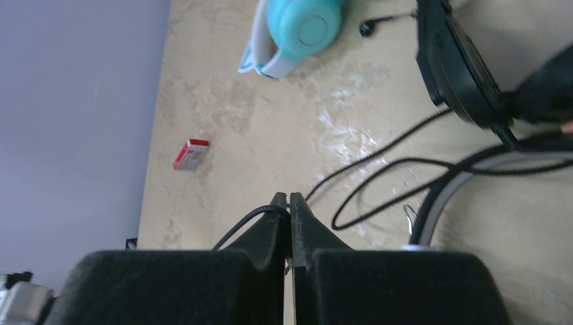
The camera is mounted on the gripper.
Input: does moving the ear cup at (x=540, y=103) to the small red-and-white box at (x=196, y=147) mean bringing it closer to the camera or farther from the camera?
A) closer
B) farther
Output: B)
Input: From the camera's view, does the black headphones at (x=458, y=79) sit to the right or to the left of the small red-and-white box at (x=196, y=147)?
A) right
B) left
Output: A)
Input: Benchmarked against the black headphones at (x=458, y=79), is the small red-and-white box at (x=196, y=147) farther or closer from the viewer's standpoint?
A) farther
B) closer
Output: A)
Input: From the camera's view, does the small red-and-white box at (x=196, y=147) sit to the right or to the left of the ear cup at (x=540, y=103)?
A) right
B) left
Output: B)
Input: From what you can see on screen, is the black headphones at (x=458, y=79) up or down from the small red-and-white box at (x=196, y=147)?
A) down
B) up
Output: B)
